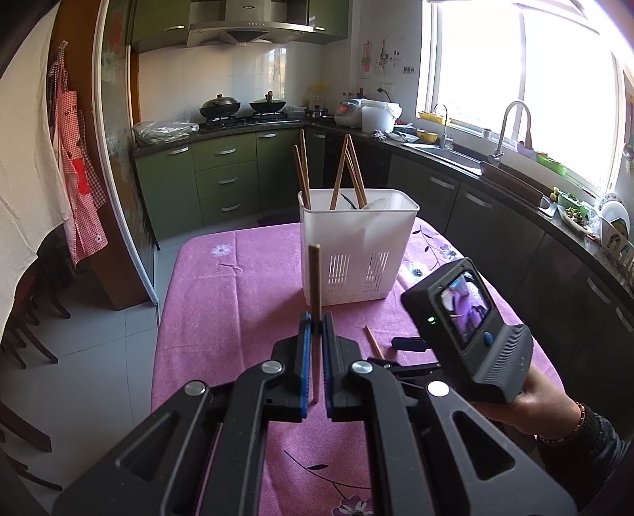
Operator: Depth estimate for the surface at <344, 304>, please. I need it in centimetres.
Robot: Around 36.4 centimetres.
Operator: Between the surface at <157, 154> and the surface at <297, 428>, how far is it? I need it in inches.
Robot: Around 66.8 inches.
